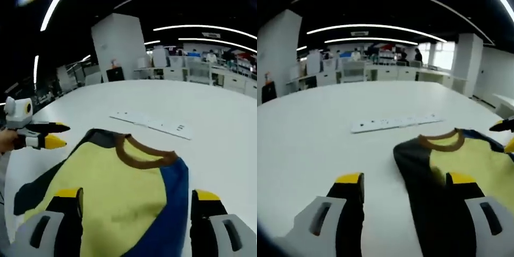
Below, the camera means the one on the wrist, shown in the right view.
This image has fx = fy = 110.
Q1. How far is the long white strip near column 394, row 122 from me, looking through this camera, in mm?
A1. About 318 mm

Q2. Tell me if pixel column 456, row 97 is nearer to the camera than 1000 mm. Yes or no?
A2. Yes

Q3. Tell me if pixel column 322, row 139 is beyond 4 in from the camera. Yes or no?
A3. Yes

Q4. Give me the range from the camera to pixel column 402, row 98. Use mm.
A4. About 489 mm

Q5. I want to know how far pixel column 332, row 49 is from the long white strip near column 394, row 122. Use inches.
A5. About 249.1 in

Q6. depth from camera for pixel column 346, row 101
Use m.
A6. About 0.445 m

